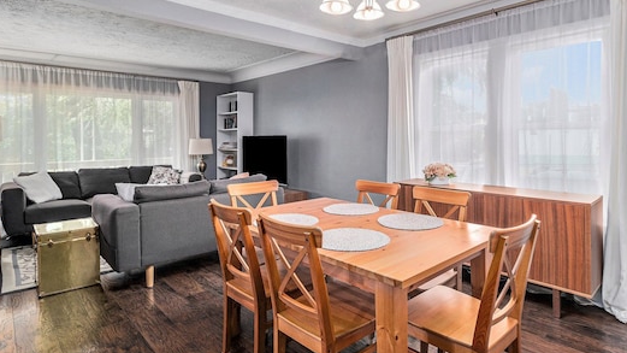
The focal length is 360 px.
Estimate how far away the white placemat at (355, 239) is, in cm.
177.2
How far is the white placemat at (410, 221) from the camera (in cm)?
213.1
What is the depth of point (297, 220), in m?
2.201
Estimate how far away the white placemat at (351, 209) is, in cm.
251.2
